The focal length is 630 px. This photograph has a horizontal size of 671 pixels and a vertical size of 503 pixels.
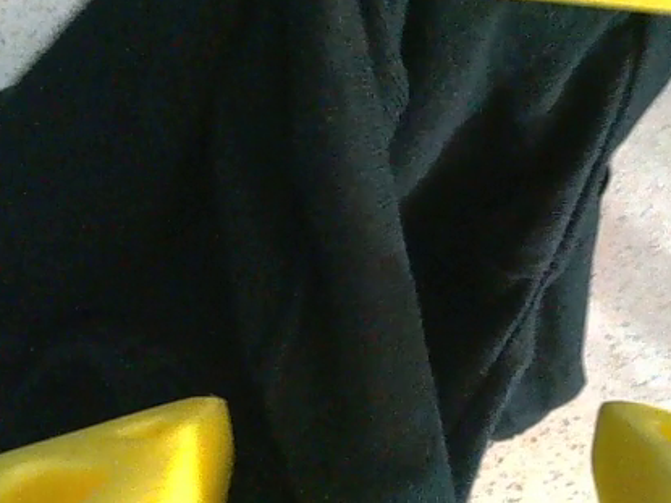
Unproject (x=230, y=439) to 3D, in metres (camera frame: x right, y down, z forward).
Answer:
(-0.015, 0.028, 0.099)

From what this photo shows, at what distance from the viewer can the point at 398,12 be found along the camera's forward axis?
0.08m

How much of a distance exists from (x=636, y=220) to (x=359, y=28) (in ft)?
1.32

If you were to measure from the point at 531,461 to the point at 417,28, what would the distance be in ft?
0.95

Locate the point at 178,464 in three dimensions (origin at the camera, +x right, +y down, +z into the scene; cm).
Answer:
(-1.9, 2.5, 8.0)

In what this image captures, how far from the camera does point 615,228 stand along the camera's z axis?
416mm

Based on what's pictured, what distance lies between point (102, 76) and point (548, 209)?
80 millimetres

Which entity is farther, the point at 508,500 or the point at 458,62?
the point at 508,500

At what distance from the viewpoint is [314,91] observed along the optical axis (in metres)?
0.08

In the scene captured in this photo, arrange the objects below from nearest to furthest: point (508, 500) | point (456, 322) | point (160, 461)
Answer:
point (160, 461), point (456, 322), point (508, 500)

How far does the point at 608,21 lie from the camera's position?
0.09 meters

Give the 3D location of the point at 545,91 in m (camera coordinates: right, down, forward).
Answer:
(0.036, -0.027, 0.102)

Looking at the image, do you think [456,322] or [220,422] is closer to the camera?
[220,422]

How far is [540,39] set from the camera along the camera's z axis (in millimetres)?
94

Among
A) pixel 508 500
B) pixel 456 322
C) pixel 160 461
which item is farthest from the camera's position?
pixel 508 500

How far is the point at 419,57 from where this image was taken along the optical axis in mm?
90

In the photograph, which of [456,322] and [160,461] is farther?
[456,322]

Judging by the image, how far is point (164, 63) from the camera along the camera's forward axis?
8.4cm

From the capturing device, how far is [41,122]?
9.3cm

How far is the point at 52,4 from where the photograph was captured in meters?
0.40

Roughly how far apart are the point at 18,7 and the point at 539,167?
0.38 meters

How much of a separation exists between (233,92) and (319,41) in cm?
1.5
